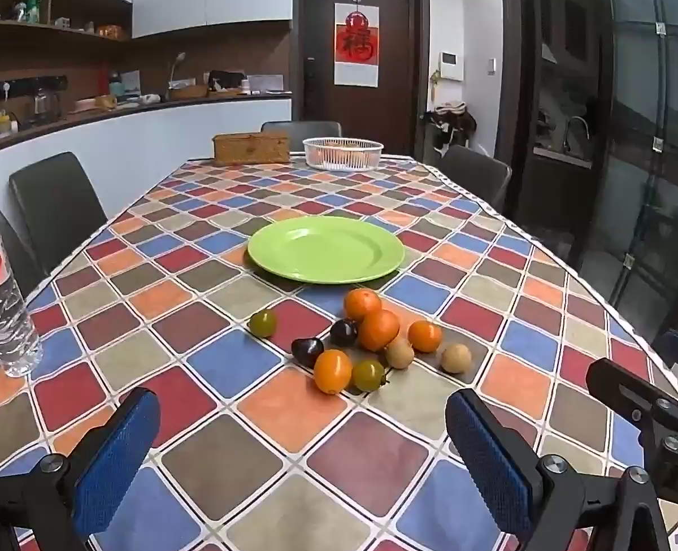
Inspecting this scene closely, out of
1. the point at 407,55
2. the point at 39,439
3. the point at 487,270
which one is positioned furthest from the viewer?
the point at 407,55

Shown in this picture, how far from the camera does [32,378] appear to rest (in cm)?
23.5

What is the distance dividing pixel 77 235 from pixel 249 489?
1.134 metres

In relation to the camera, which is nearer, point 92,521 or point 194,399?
point 92,521

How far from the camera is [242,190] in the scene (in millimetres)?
799

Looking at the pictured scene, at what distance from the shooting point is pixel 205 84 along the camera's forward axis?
193.5 centimetres

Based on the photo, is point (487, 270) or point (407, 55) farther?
point (407, 55)

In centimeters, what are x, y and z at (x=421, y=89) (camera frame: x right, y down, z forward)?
(63.1, -135.4, 223.7)

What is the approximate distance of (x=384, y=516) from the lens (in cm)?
18.3

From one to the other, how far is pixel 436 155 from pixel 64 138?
2.237 metres

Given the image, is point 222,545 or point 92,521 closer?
point 92,521

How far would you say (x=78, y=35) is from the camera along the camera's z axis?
1.112 meters

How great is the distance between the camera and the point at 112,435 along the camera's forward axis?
0.228ft

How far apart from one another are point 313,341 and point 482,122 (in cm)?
227.4

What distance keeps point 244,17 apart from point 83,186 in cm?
140.5

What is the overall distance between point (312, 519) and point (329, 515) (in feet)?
0.036

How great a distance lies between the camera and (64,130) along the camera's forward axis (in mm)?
944

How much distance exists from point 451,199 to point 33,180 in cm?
124.2

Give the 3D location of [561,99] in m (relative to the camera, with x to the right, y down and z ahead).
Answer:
(1.932, -1.496, 2.233)

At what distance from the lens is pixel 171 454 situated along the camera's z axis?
0.207 metres

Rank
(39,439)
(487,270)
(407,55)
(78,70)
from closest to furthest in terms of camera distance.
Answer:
(39,439)
(487,270)
(78,70)
(407,55)

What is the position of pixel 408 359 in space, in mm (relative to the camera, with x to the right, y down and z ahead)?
(63, 74, 299)

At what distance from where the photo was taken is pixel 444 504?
19.0cm
